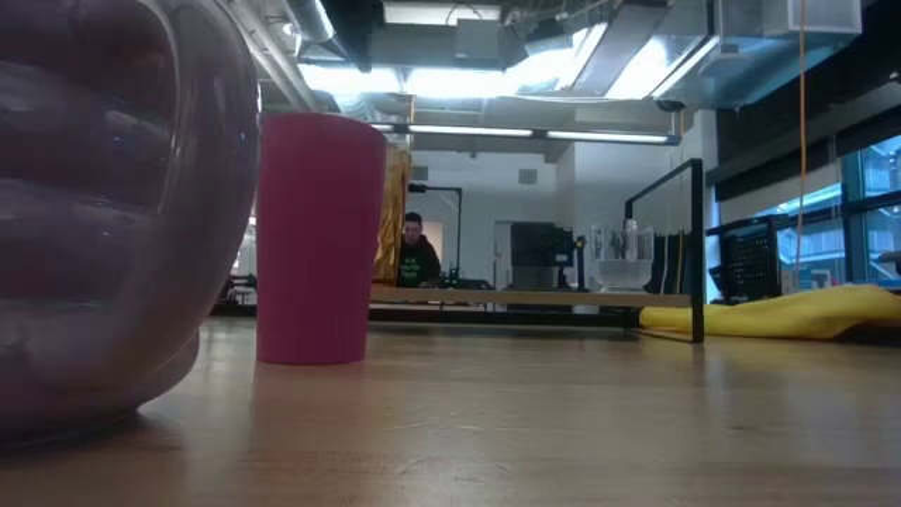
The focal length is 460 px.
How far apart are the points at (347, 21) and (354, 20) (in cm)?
0.7
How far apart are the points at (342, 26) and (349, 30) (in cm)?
0.7
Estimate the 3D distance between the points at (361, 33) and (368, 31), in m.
0.03
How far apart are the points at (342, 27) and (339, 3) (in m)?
0.02
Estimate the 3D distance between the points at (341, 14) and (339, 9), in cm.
0.5
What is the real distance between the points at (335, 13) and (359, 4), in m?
0.02
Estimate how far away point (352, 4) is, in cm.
43.2
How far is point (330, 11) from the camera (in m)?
0.43
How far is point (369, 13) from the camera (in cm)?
46.7
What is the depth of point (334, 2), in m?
0.43
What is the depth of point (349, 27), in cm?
43.5
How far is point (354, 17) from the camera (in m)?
0.43
